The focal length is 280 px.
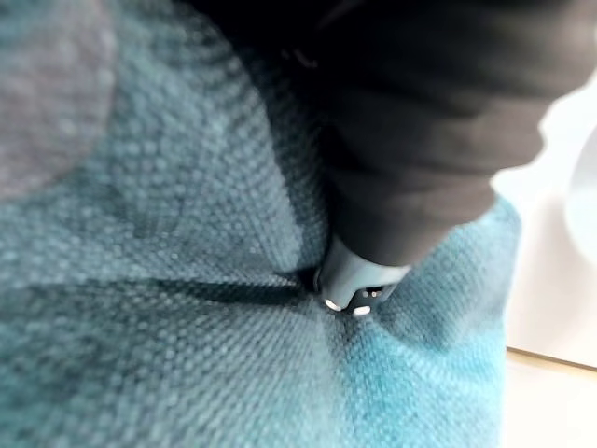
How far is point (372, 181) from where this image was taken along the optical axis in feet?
0.208

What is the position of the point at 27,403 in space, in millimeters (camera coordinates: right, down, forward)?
(-44, 27, 44)

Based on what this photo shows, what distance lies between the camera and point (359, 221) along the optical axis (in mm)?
72

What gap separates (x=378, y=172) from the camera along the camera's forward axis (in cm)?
6.2

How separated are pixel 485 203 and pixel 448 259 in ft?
0.076

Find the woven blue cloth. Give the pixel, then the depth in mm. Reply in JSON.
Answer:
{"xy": [141, 327], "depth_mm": 60}

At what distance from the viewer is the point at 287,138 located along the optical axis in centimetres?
6.6

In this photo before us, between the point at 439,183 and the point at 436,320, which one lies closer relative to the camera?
the point at 439,183

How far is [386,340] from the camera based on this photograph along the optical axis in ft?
0.306

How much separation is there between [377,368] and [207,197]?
0.070 meters

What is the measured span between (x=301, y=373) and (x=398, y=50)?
0.078 metres

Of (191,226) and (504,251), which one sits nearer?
(191,226)

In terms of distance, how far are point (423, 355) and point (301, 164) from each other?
0.245 ft

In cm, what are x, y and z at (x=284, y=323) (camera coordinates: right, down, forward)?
(-0.6, 2.6, 7.9)

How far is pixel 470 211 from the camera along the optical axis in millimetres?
67

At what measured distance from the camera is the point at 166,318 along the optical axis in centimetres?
6.3

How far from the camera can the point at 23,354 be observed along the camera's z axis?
4.7 cm
